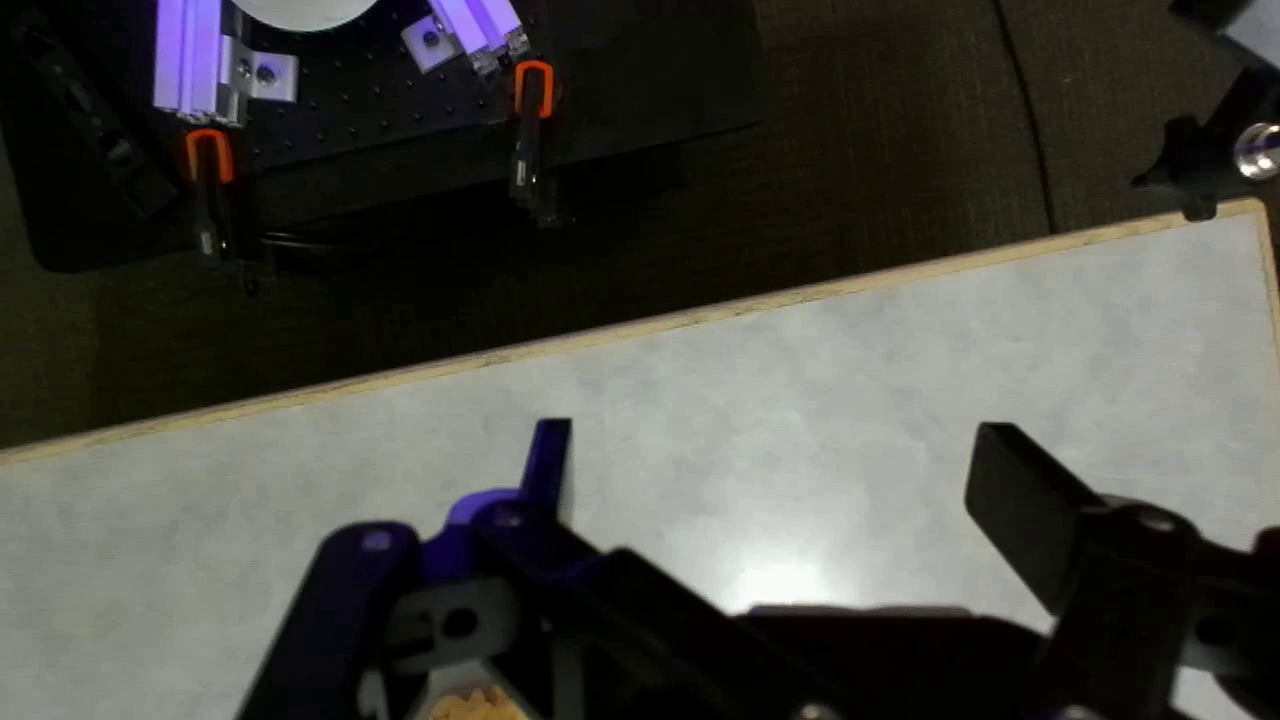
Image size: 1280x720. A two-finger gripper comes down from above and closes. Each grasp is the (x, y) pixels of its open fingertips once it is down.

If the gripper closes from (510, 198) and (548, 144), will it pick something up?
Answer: No

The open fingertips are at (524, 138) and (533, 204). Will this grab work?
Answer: No

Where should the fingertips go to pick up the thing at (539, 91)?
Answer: [[507, 134], [557, 136]]

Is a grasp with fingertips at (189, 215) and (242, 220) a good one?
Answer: Yes

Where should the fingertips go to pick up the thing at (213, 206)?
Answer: [[190, 199], [237, 199]]

